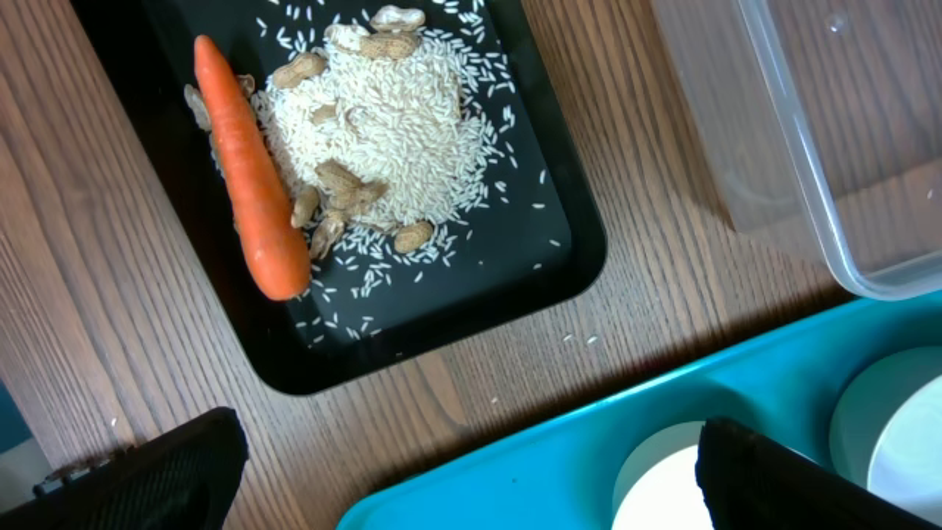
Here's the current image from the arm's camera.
sideways alignment to the black tray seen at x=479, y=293: right by 0.004m
forward gap from the fingertips along the approach axis to the black tray: 0.163m
tool tip to the carrot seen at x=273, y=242 along axis: 0.149m
